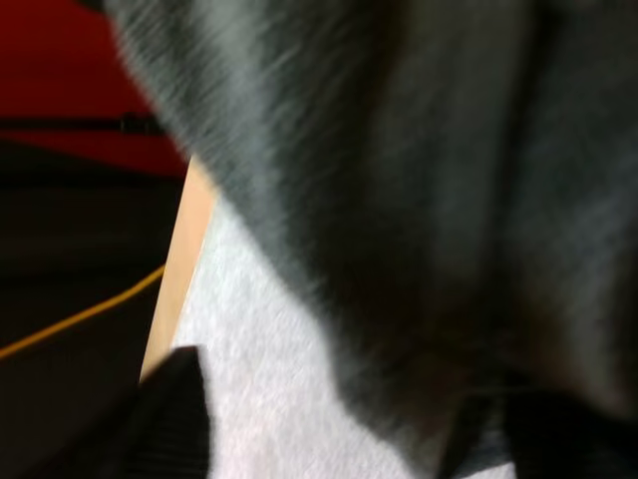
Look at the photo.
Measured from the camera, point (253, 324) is 0.315m away.
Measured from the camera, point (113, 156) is 1.115m away.
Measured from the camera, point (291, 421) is 0.278m away.
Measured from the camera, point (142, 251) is 1.149m away.
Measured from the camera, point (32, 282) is 1.095m away.
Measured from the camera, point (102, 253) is 1.119m away.
